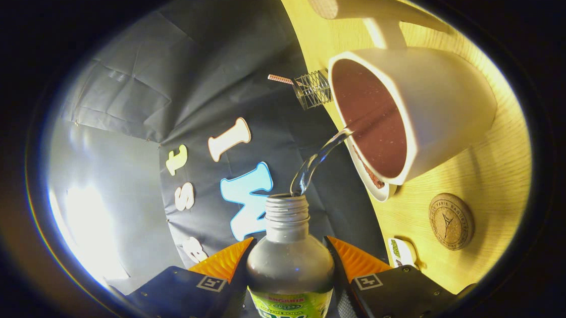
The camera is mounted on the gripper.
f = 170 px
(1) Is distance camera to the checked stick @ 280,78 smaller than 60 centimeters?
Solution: Yep
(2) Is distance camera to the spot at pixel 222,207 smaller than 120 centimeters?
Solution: Yep
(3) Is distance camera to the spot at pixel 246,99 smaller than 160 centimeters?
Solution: Yep
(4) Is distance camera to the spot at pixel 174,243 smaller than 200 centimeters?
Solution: Yep
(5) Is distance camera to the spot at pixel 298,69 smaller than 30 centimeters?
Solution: Nope
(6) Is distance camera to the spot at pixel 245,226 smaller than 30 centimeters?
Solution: Nope
